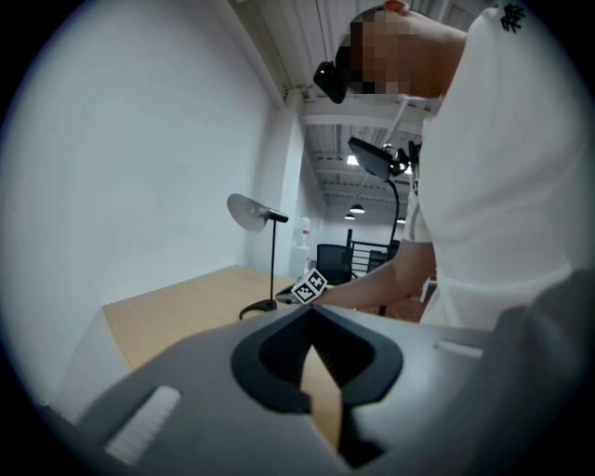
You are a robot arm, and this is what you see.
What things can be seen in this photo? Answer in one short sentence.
There is a desk lamp on a wooden table, a person in a white shirt, a chair, hanging ceiling lights and part of a gripper.

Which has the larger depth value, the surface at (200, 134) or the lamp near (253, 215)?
The surface at (200, 134) lies farther out.

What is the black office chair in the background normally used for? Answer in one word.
Sitting

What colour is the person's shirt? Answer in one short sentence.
The person's shirt is white.

